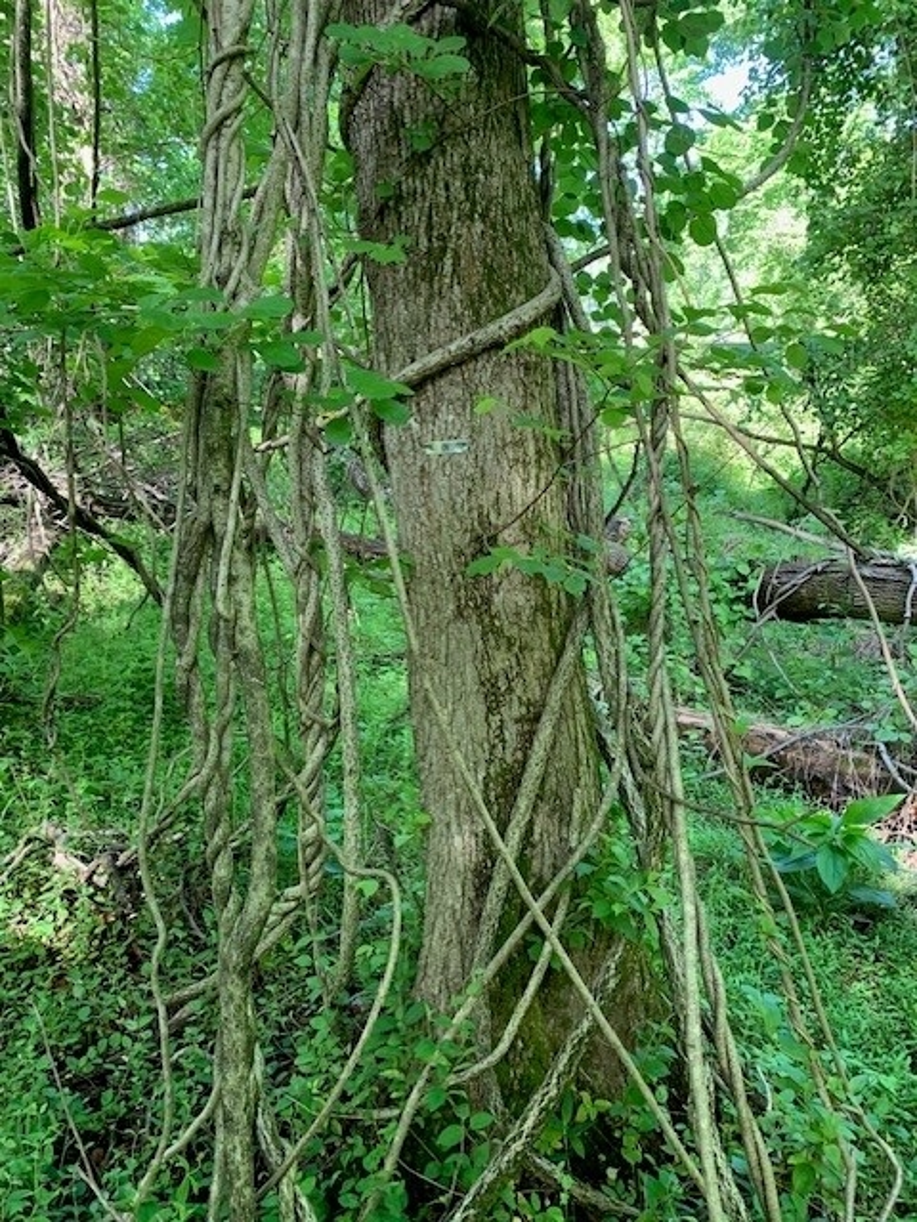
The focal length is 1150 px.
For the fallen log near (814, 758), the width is 25 centimetres.
